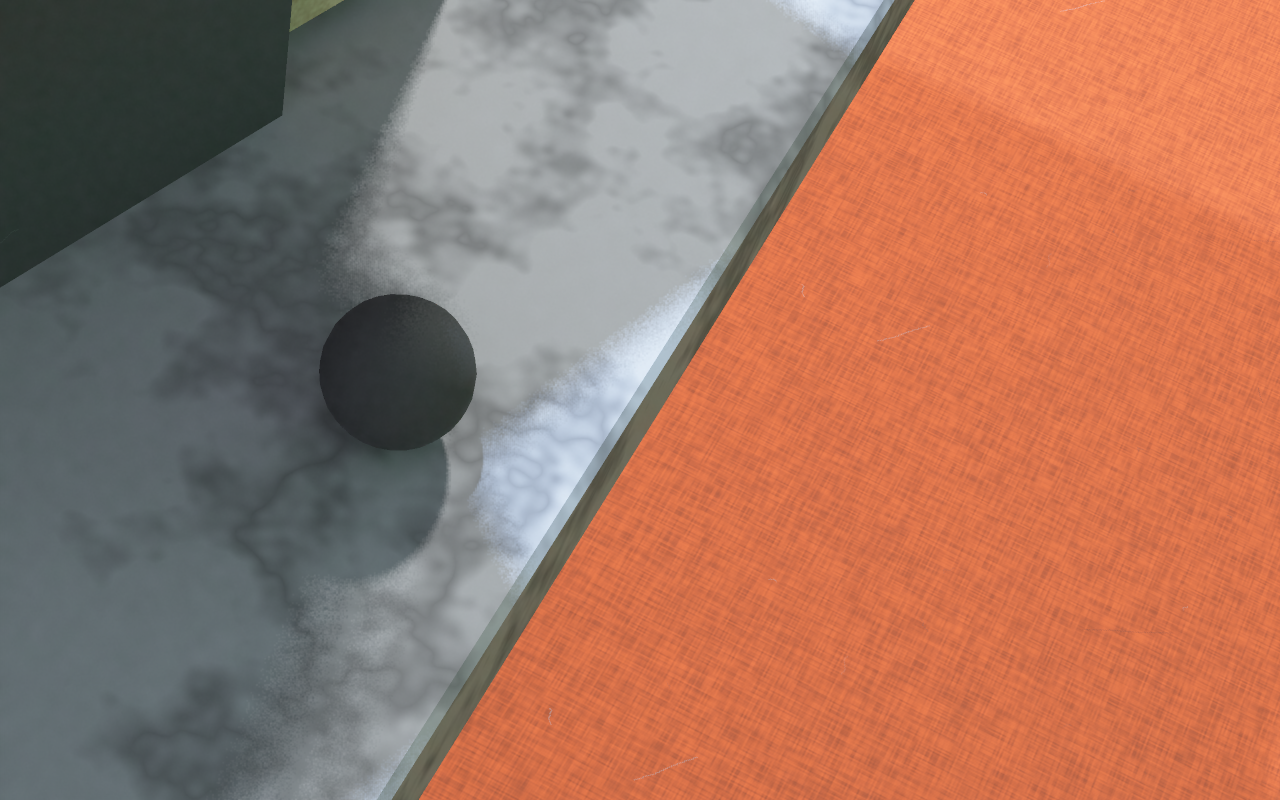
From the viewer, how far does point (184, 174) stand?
538 millimetres

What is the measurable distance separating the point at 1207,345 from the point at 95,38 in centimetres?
105.8

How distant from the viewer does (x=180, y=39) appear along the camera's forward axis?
504 mm

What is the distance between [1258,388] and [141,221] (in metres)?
1.014

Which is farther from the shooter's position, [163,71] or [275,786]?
[163,71]

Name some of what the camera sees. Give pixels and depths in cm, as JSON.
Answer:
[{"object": "ball", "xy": [397, 372], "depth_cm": 48.0}]

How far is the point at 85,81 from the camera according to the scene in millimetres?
488

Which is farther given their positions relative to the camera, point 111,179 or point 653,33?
point 653,33

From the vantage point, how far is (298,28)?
571 mm

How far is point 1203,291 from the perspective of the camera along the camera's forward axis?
147.0 cm

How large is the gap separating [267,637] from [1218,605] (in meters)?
0.941

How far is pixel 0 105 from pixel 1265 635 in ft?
3.223

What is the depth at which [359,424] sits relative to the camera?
1.595 ft

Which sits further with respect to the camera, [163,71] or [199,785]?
[163,71]

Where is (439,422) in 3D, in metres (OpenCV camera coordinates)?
(-0.039, 0.004, 0.488)

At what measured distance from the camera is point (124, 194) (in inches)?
20.66

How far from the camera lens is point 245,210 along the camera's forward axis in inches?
21.07

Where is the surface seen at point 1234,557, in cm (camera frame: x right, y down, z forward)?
(32.4, 8.6, 135.1)
